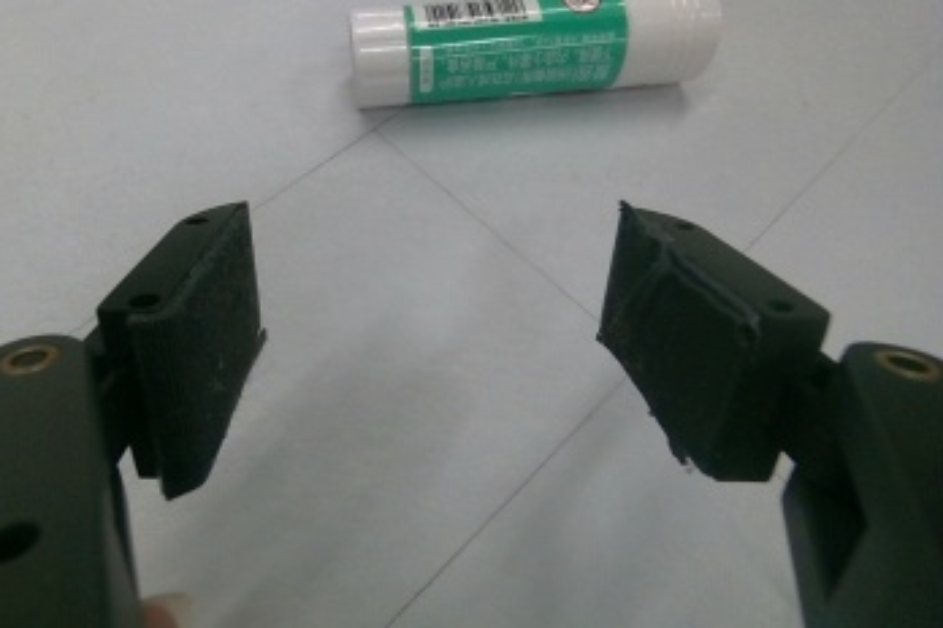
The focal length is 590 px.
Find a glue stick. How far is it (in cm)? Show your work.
Pixel: (630, 36)
Edge pixels: (353, 60), (718, 28)
Apparent size = √((718 − 353)² + (60 − 28)²) = 366 px
Physical size ≈ 9.5 cm
Distance = focal length × physical size ÷ apparent size = 590 × 9.5 ÷ 366 = 15.3 cm
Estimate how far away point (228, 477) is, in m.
0.121
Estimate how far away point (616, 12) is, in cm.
14.9
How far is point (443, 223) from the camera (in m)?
0.149
